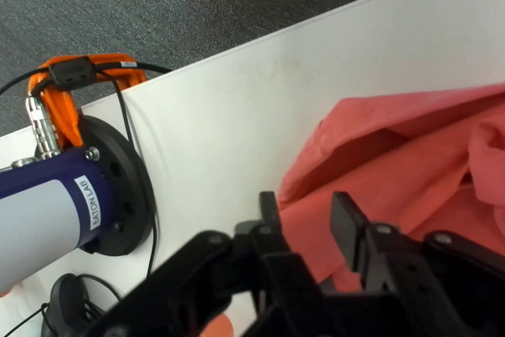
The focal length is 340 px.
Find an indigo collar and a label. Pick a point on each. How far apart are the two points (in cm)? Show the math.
Indigo collar: at (76, 165), depth ≈ 33.5 cm
Label: at (89, 201), depth ≈ 33.1 cm
Offset across the image ≈ 3.8 cm
Depth offset = 33.5 - 33.1 = 0.4 cm
Straight-line distance = √(offset across the image² + depth offset²) = √(3.8² + 0.4²) = 3.8 cm
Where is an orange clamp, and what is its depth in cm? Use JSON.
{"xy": [61, 111], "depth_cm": 33.9}
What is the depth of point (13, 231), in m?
0.274
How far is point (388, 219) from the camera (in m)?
0.235
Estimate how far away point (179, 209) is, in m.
0.340
